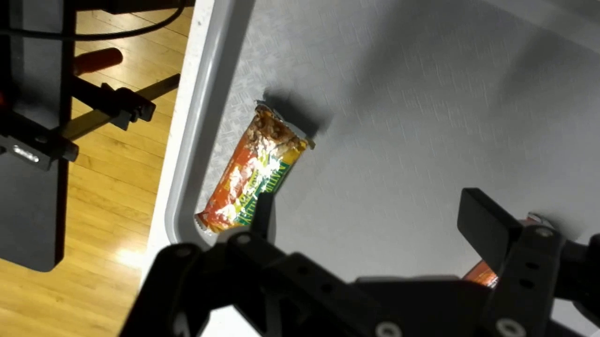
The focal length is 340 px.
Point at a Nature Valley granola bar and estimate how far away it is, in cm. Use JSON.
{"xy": [248, 177], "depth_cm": 24.9}
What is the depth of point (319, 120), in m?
0.25
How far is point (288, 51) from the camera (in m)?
0.23
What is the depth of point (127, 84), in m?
1.20
